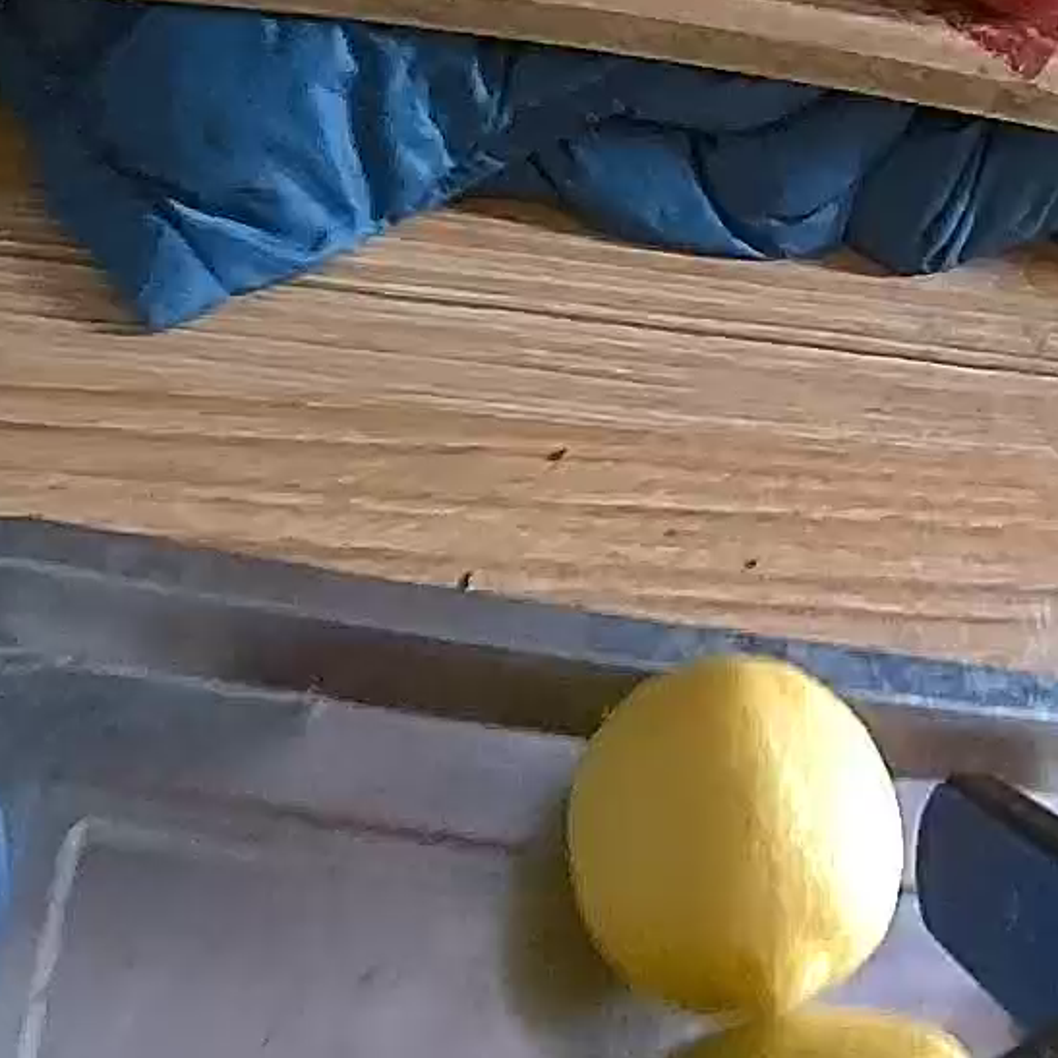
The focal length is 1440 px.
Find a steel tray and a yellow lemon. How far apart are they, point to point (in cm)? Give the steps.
Steel tray: pixel (291, 935), depth ≈ 22.8 cm
Yellow lemon: pixel (732, 811), depth ≈ 20.3 cm
Offset across the image ≈ 7.4 cm
Depth offset = 22.8 - 20.3 = 2.5 cm
Distance = sqrt(offset across the image^2 + depth offset^2) = sqrt(7.4^2 + 2.5^2) = 7.8 cm
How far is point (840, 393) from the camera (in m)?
0.323
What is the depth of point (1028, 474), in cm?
31.7
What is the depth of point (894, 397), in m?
0.324
